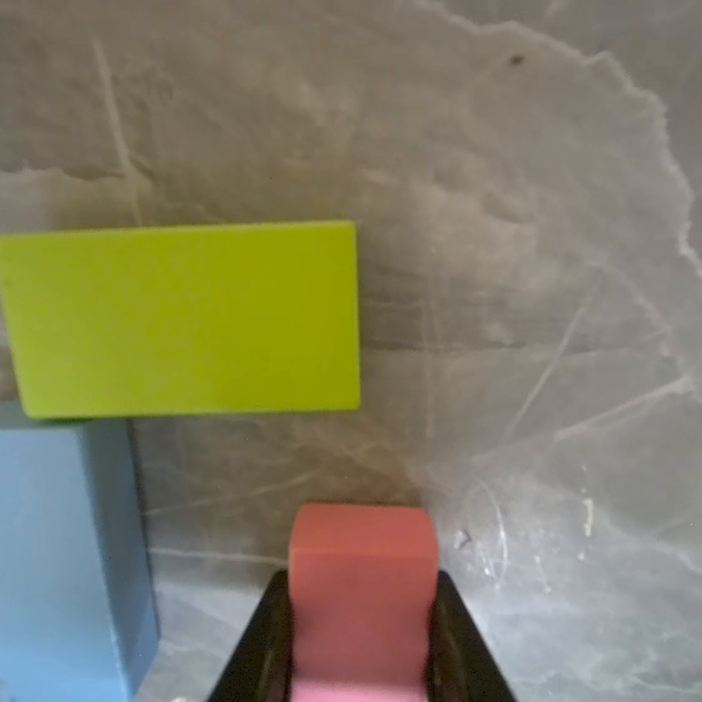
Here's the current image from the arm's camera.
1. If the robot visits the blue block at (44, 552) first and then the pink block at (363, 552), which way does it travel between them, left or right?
right
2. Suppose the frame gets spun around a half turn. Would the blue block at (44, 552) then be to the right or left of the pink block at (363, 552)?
right
